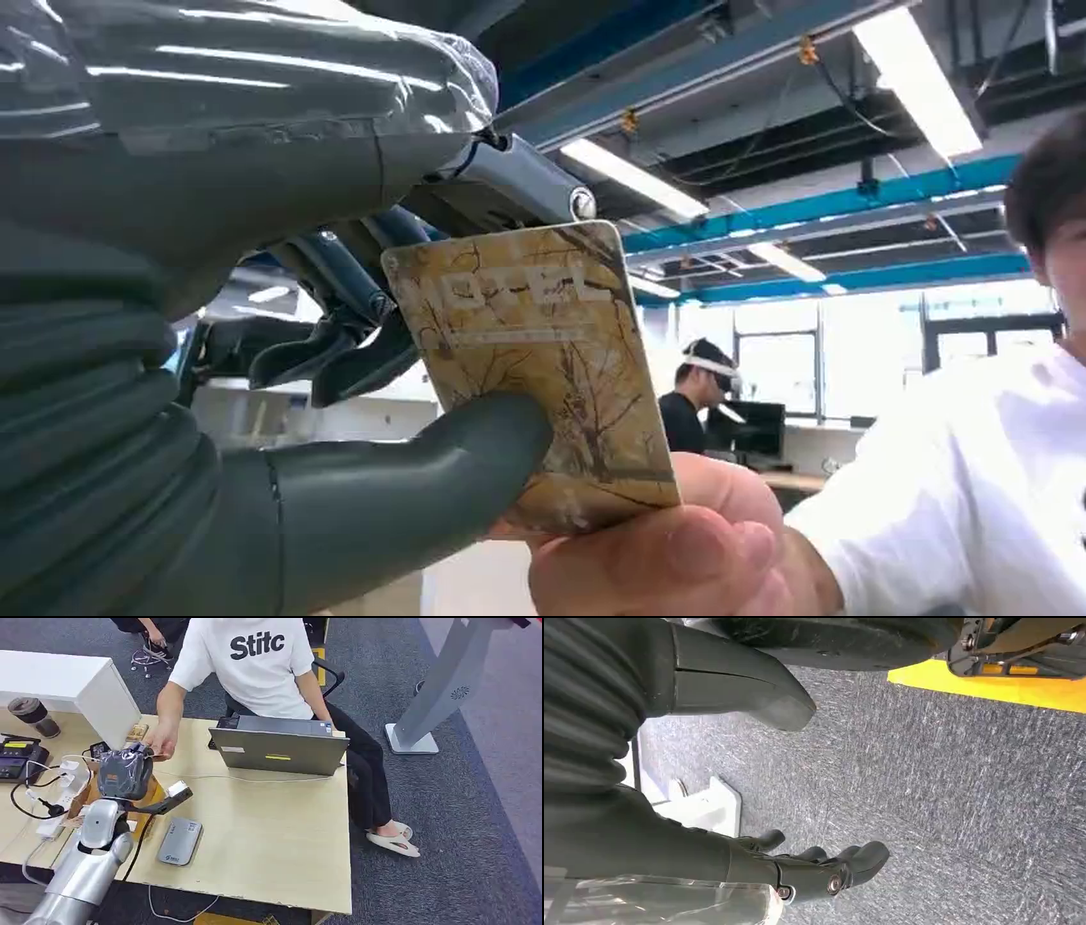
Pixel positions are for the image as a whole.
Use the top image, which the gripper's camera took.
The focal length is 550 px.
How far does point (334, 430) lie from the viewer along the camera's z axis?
97.7 centimetres

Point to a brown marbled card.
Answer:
[532,367]
